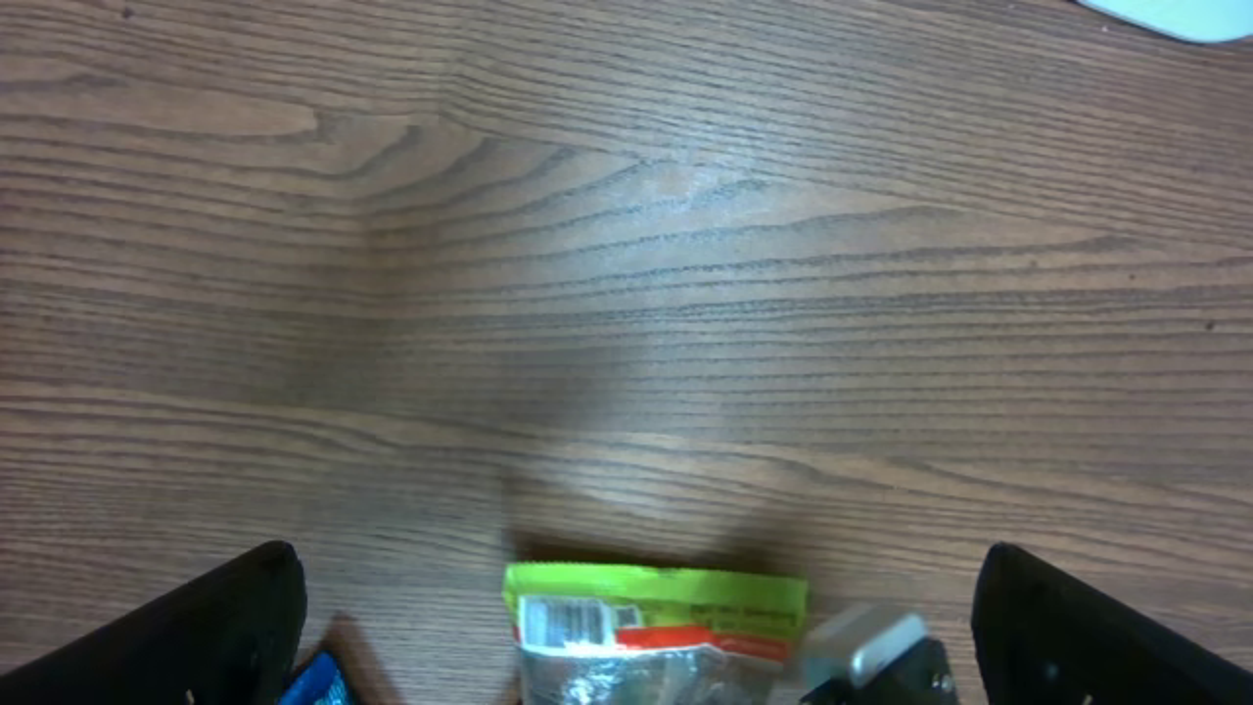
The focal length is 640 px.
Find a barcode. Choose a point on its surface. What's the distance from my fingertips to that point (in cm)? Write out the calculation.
Where the fingertips would meet: at (622, 580), depth ≈ 9.5 cm
Barcode: at (562, 623), depth ≈ 28.2 cm
Forward = object depth − fingertip depth = 28.2 − 9.5 = 18.7 cm
Right of the fingertips ≈ -2.8 cm
Down from the fingertips ≈ 8.6 cm
Straight-line distance = √(forward² + right² + down²) = √(18.7² + (-2.8)² + 8.6²) = 20.8 cm
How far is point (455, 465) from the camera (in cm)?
27.9
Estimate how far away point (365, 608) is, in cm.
28.6
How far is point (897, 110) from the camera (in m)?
0.28
